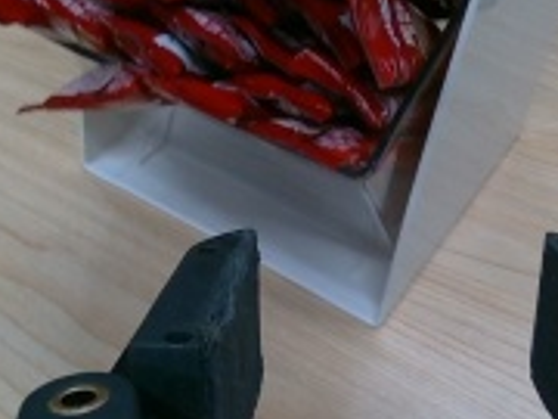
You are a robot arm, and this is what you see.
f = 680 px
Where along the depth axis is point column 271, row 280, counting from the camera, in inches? 9.4in
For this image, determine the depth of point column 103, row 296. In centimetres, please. 23.5cm
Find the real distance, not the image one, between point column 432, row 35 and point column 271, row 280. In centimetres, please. 10.3cm
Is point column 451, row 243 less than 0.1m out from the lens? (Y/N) N
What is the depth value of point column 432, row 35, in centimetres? 17.5cm
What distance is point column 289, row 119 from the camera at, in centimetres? 16.4cm
